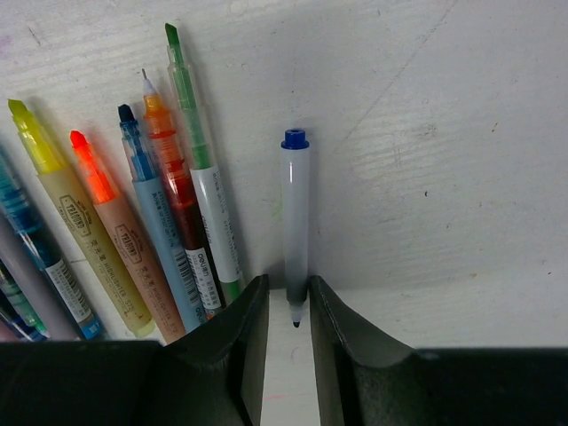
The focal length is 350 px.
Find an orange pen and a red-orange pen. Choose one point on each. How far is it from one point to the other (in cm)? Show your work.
Orange pen: pixel (125, 231), depth: about 13.2 cm
Red-orange pen: pixel (178, 184), depth: about 12.4 cm
Offset across the image: about 2.9 cm
Depth offset = 13.2 - 12.4 = 0.8 cm
Distance = sqrt(offset across the image^2 + depth offset^2) = sqrt(2.9^2 + 0.8^2) = 3.0 cm
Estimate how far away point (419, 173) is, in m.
0.126
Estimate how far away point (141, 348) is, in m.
0.038
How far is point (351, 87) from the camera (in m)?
0.114
